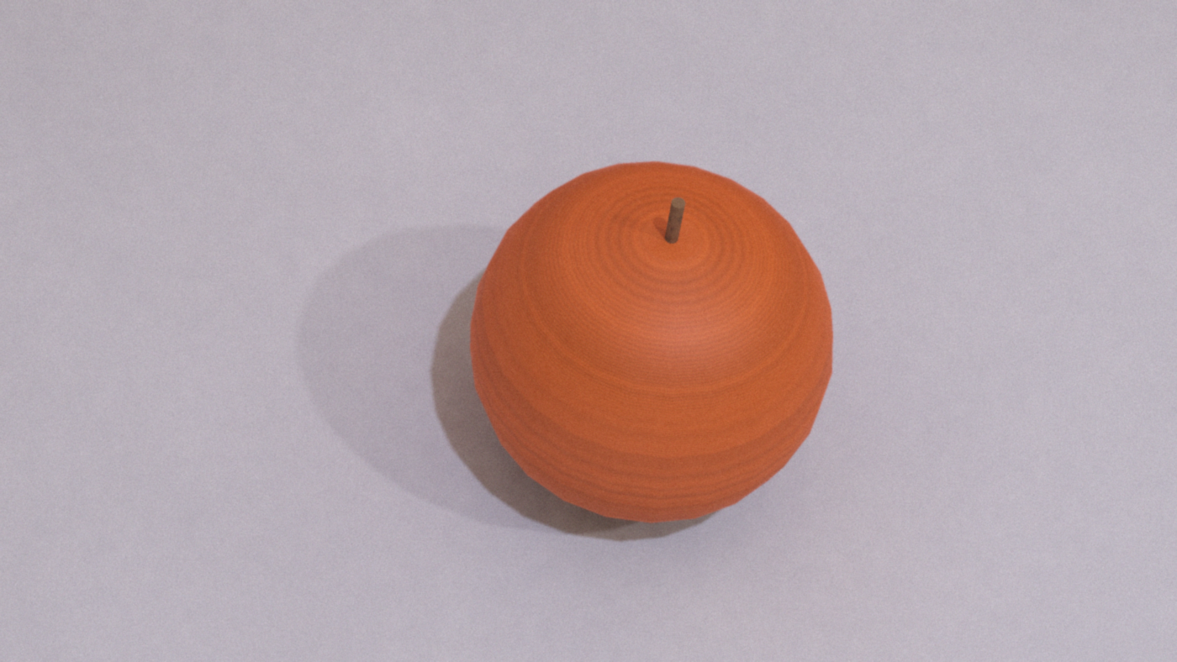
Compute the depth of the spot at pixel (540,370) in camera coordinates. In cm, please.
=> about 27.1 cm
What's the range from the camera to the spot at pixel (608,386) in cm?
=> about 26.6 cm
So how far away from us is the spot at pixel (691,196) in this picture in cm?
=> about 28.0 cm
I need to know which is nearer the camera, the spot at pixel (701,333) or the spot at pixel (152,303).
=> the spot at pixel (701,333)
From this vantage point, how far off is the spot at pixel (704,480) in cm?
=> about 27.6 cm
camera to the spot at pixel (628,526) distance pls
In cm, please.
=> about 31.3 cm
